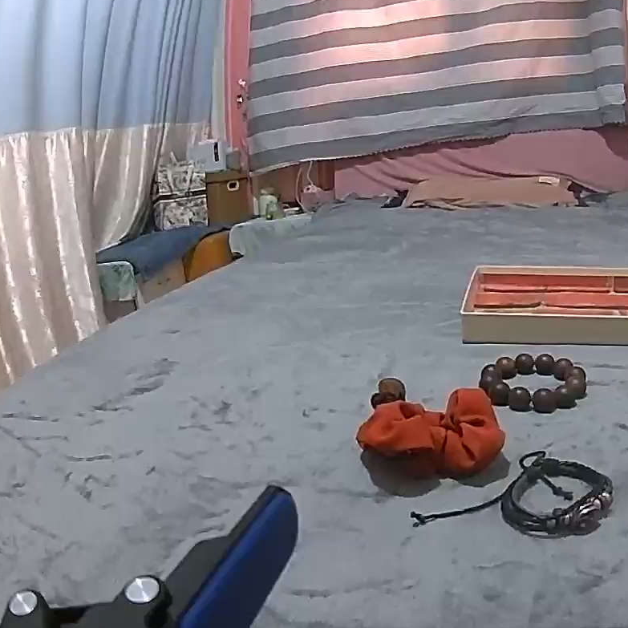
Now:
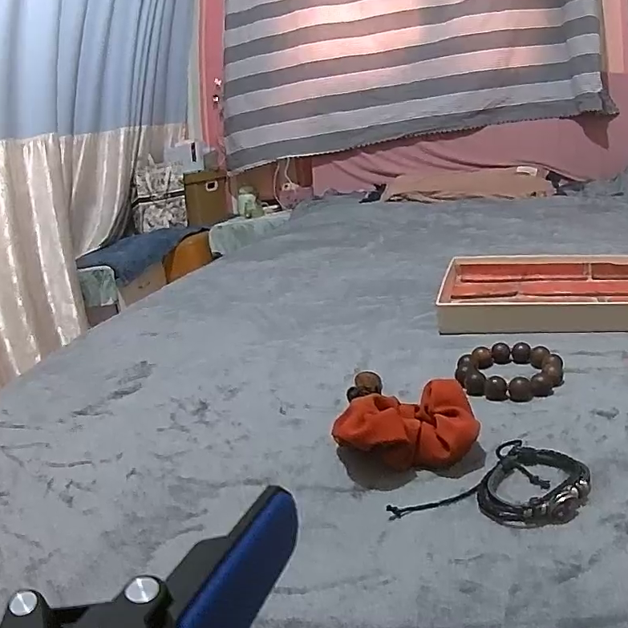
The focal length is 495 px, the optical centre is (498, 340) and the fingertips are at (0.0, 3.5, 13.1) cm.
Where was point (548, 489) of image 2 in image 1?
[571, 501]
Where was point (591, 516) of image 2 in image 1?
[613, 527]
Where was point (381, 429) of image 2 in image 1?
[407, 436]
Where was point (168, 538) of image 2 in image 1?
[188, 536]
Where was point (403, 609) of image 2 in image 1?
[426, 613]
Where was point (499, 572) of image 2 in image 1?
[523, 579]
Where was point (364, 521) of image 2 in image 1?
[388, 526]
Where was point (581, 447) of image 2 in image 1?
[604, 459]
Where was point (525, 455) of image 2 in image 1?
[549, 467]
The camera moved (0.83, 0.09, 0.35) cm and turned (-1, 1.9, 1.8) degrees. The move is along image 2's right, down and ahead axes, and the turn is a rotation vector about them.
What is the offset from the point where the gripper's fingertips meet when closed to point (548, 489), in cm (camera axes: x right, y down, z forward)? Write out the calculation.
In image 1: (571, 501)
Lens distortion: too large to triangulate
Estimated depth ~ 29.4 cm
Right of the camera ~ 3.1 cm
Down from the camera ~ 9.2 cm
Offset = (right, down, depth) - fingertips = (3.1, 9.2, 29.4) - (0.0, 3.5, 13.1) = (3.1, 5.7, 16.3) cm
Is that point where the fingertips would close? no
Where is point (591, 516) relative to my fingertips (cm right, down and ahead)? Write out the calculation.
In image 1: (613, 527)
Lens distortion: too large to triangulate
Estimated depth ~ 27.1 cm
Right of the camera ~ 5.4 cm
Down from the camera ~ 10.2 cm
Offset = (right, down, depth) - fingertips = (5.4, 10.2, 27.1) - (0.0, 3.5, 13.1) = (5.4, 6.7, 14.0) cm
Is that point where the fingertips would close? no
